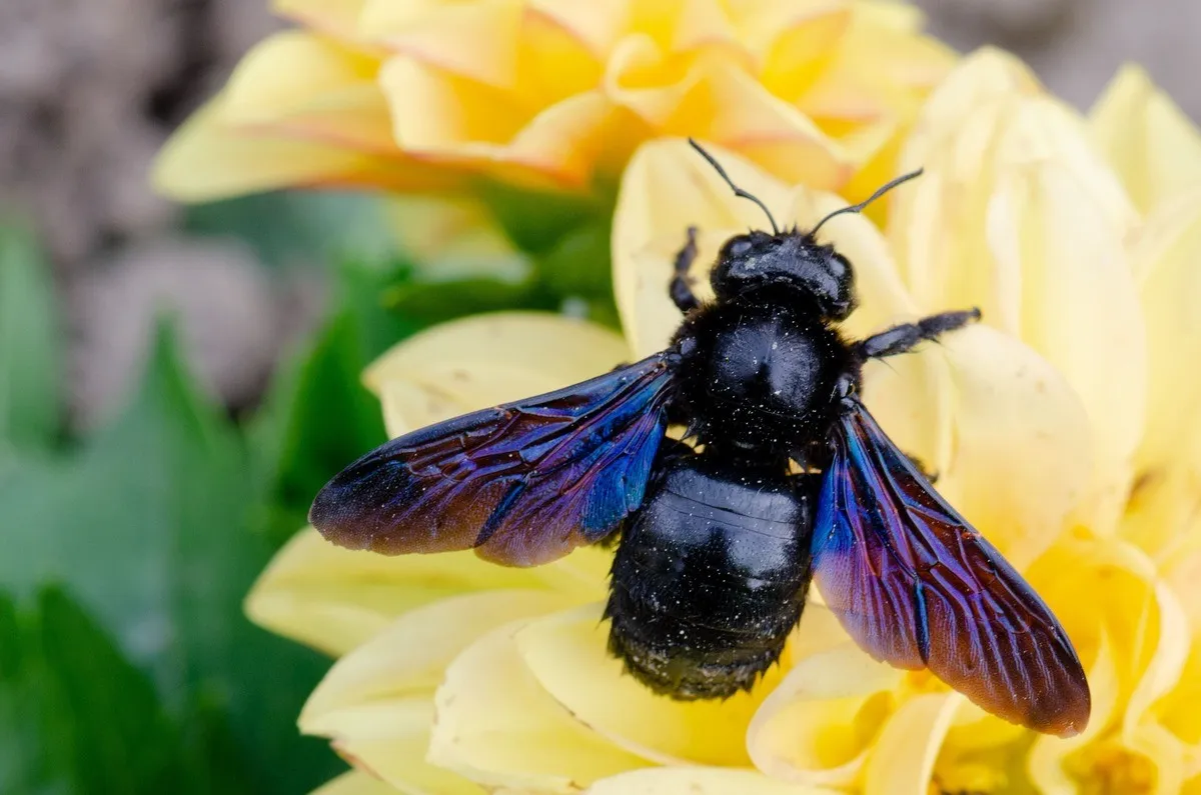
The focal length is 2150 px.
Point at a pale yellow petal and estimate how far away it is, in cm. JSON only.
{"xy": [1031, 245], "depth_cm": 10.4}
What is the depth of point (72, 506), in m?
0.145
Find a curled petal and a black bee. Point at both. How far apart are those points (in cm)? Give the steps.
Curled petal: at (390, 586), depth ≈ 11.3 cm
Black bee: at (731, 497), depth ≈ 10.0 cm
Offset across the image ≈ 1.8 cm
Depth offset = 11.3 − 10.0 = 1.3 cm
Straight-line distance = √(offset across the image² + depth offset²) = √(1.8² + 1.3²) = 2.2 cm
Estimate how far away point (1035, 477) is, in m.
0.102
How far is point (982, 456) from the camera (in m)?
0.104
